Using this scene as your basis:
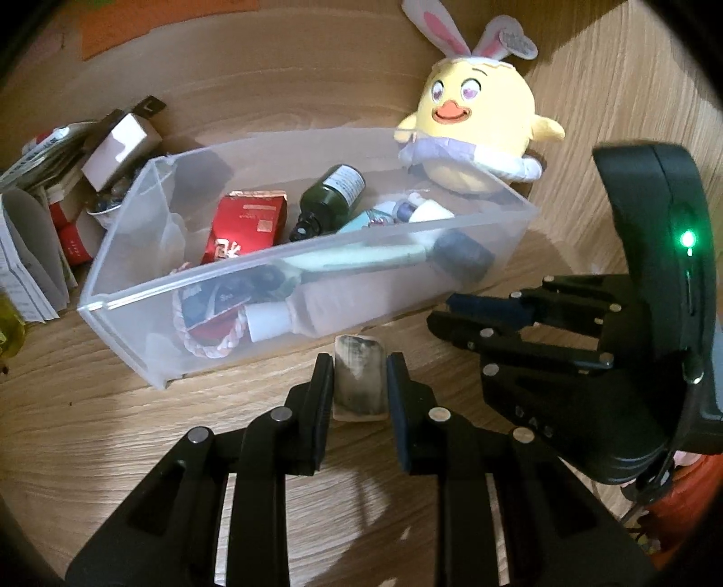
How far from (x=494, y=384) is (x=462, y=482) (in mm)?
56

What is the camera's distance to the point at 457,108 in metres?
0.23

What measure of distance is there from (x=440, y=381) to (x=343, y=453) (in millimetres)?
69

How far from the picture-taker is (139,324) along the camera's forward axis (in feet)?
0.29

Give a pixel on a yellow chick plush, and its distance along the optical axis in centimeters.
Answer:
(475,122), 22.7 centimeters

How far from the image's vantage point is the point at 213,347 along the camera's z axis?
0.13 meters

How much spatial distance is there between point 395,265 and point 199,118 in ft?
0.93

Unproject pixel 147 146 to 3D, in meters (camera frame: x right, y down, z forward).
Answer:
(-0.207, -0.140, 0.180)

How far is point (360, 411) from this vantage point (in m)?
0.12

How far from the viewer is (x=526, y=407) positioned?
0.270ft

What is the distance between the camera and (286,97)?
0.26 metres

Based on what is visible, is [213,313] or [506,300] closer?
[213,313]

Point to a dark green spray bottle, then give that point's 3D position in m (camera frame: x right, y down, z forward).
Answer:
(330, 199), at (-0.023, -0.070, 0.202)

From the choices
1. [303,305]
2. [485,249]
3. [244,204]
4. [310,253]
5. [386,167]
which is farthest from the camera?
[386,167]

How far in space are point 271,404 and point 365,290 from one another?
7.9 cm

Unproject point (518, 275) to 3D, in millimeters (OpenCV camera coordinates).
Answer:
(143, -15, 224)

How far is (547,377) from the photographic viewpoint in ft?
0.29

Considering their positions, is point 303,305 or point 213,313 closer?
point 213,313

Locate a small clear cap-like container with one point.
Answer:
(359, 384)

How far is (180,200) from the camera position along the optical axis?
19.9cm
